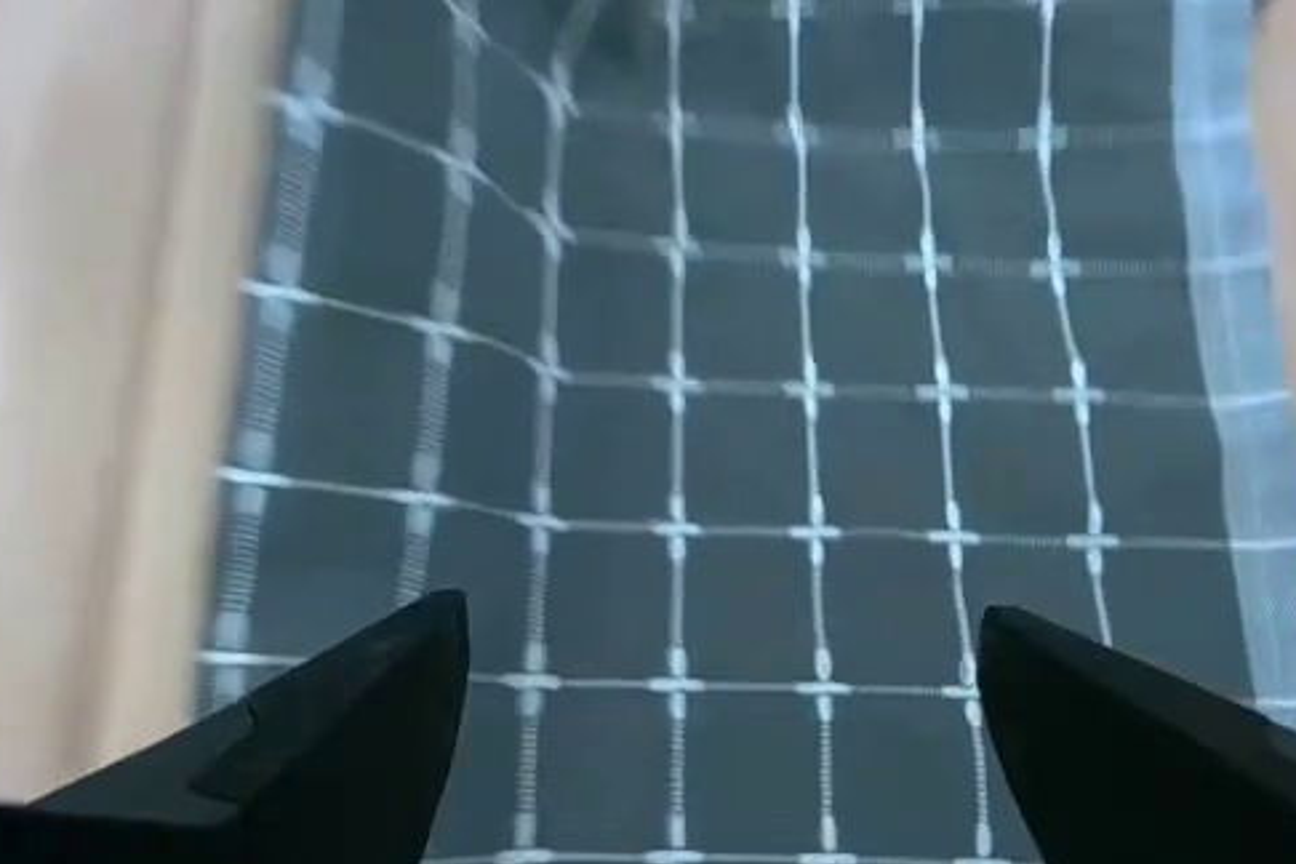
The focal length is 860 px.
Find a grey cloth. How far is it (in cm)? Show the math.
Position in the image: (729, 369)
Edge pixels: (222, 478), (1228, 478)
Span in the image = 1228 - 222 = 1006 px
Actual span ≈ 21.6 cm
Distance from the camera = focal length × actual span / span in the image = 860 × 21.6 / 1006 = 18.5 cm
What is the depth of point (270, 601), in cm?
17.9
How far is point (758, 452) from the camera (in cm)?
18.5
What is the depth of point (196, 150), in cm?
21.0
